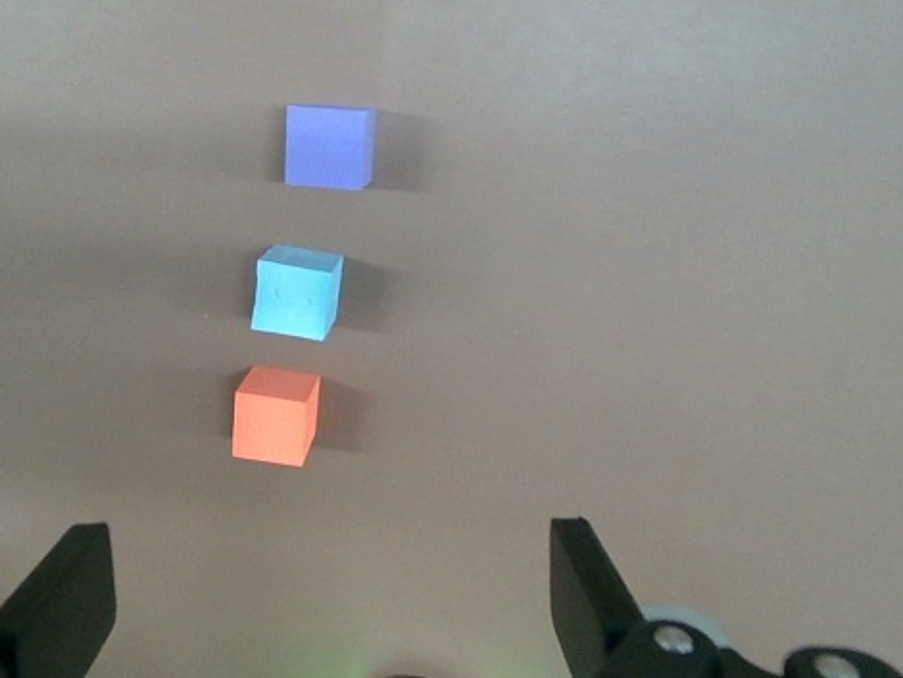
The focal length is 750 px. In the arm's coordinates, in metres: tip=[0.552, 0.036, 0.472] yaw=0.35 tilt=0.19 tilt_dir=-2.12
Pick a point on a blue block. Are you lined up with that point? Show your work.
Blue block: at (296, 279)
Spot straight below the gripper: (447, 201)
Gap right in the picture ≈ -0.117 m
Gap up in the picture ≈ -0.054 m
Picture right, in the arm's axes = (cos(yaw), sin(yaw)) = (cos(0.35), sin(0.35)) = (0.939, 0.343)
Picture up, in the arm's axes = (-sin(yaw), cos(yaw)) = (-0.343, 0.939)
Move = gap right * picture right + gap up * picture up = -0.117 * (0.939, 0.343) + (-0.054) * (-0.343, 0.939) = (-0.091, -0.091) m
Target = tip + move = (0.552, 0.036) + (-0.091, -0.091) = (0.461, -0.055) m
Length of the move = sqrt((-0.091)^2 + (-0.091)^2) = 0.129 m
Lined up (within 0.02 m)? 0.129 >= 0.02, so no
